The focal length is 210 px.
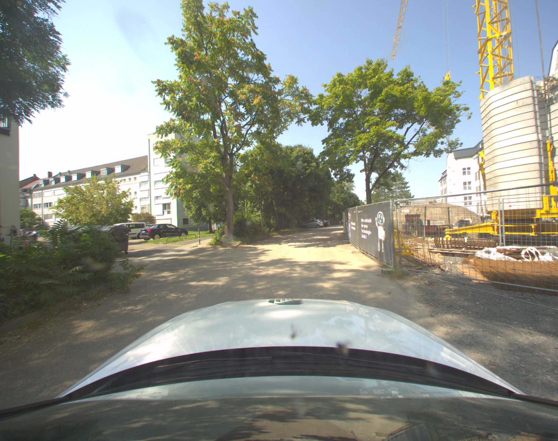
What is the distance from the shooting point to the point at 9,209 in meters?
13.3

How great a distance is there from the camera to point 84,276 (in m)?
4.04

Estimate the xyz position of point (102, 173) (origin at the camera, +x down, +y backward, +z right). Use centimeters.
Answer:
(-1074, -4953, -4278)

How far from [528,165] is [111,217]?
3918 cm

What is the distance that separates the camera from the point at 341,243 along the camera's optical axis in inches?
483

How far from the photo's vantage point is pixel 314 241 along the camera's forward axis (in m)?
13.9

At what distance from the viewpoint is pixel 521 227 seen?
9334 millimetres

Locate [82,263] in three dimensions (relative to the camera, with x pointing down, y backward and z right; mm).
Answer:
(891, -4234, -4066)

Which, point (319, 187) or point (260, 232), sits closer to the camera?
point (260, 232)

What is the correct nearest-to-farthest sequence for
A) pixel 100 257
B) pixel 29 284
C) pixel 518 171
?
pixel 29 284, pixel 100 257, pixel 518 171

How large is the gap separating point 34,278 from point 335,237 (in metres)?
14.8

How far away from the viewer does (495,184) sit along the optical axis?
8.80 m

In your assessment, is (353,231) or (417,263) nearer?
(417,263)

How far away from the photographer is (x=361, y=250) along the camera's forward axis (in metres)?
8.77

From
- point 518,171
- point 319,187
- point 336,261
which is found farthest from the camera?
point 319,187

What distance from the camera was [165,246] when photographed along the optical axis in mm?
13894

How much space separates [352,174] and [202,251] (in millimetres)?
12587

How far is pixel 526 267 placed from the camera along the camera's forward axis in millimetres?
4979

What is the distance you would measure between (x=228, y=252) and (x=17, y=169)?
1585cm

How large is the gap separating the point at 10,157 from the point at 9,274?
17476 mm

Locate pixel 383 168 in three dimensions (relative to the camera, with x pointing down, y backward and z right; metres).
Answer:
(-3.62, -15.16, 7.27)

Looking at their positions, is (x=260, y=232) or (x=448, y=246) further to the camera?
(x=260, y=232)

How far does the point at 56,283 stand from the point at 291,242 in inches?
428
